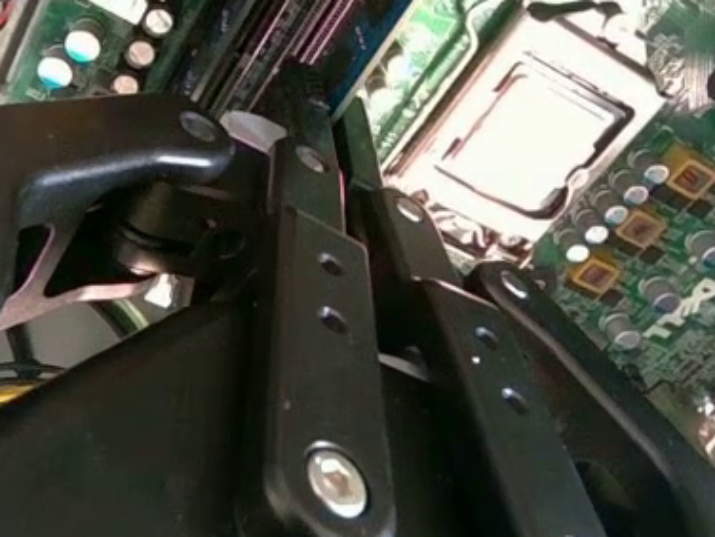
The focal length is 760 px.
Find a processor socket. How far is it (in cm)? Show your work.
Location: (552, 103)
Edge pixels: (457, 214), (604, 44)
Apparent span = √((604 − 457)² + (214 − 44)²) = 225 px
Real span ≈ 5.5 cm
Depth = focal length × real span ÷ apparent span = 760 × 5.5 ÷ 225 = 18.6 cm
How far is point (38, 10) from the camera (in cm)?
17.5
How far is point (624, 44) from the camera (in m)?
0.176
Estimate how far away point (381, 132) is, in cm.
19.0
